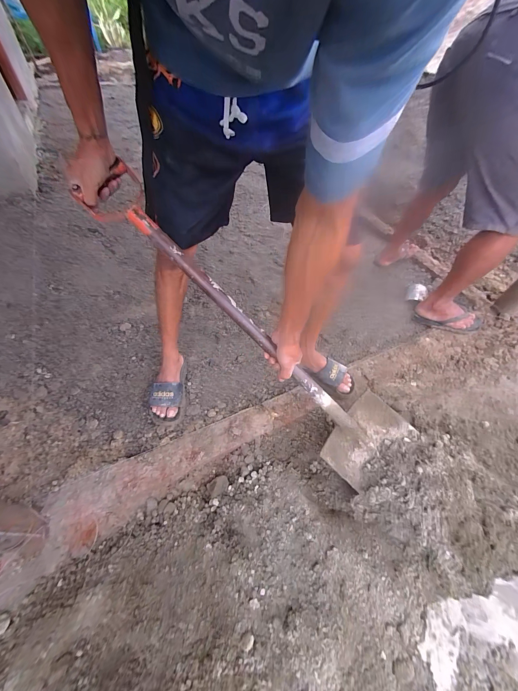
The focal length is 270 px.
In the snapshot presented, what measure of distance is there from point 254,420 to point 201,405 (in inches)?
7.27

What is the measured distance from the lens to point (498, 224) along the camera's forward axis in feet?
2.581

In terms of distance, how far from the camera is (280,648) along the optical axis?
0.431 metres

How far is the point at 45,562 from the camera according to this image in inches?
25.53

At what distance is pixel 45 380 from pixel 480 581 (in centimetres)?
121.1

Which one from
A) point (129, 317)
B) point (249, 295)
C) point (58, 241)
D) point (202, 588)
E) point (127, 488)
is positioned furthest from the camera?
point (58, 241)

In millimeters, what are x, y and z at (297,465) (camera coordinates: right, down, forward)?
(109, 339, 754)

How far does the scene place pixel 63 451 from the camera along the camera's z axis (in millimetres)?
757

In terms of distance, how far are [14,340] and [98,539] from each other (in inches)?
30.22

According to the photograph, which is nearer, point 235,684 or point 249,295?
point 235,684

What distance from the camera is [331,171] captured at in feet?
0.862

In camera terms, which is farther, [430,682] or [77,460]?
[77,460]

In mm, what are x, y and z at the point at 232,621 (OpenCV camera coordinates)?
(-46, 485, 470)

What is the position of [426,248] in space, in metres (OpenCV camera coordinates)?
(0.909, -0.525, 1.453)

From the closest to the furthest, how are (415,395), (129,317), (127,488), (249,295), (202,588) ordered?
(202,588) → (127,488) → (415,395) → (129,317) → (249,295)

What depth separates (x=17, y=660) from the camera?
0.529 metres

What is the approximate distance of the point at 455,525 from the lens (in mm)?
505

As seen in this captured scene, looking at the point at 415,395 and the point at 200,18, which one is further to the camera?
the point at 415,395

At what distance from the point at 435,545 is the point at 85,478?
0.810 meters

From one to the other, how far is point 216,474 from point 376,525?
42.0cm

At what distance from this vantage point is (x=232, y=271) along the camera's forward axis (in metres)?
1.298

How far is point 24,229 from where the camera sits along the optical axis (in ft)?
4.536

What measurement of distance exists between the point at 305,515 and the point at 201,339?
67.7 centimetres
